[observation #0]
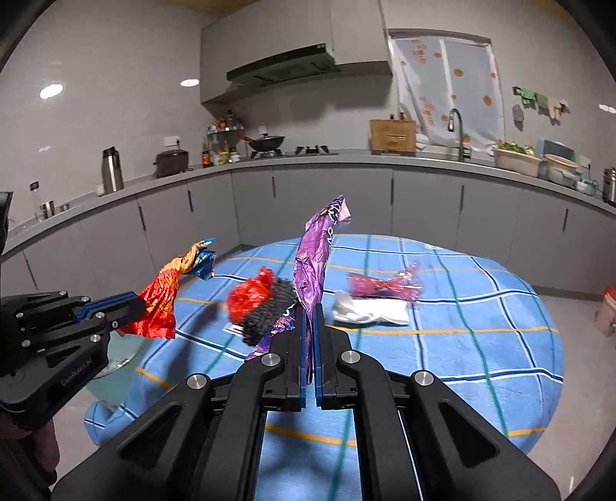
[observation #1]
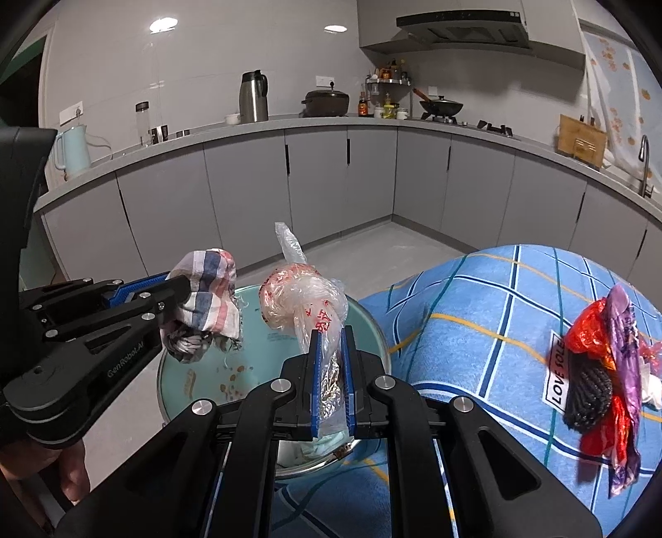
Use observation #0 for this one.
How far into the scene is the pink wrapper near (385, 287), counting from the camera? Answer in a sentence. The pink wrapper near (385, 287) is at a depth of 34.7 cm.
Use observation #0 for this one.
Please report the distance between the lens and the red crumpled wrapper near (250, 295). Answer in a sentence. The range from the camera to the red crumpled wrapper near (250, 295) is 31.8 cm.
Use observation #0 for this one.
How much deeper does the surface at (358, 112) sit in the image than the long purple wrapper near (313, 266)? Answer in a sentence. The surface at (358, 112) is farther from the camera than the long purple wrapper near (313, 266) by 153.0 cm.
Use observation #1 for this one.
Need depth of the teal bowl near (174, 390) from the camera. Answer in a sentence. The image puts the teal bowl near (174, 390) at a depth of 19.6 cm.
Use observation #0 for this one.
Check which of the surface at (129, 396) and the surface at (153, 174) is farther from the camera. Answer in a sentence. For the surface at (129, 396) versus the surface at (153, 174), the deeper object is the surface at (153, 174).
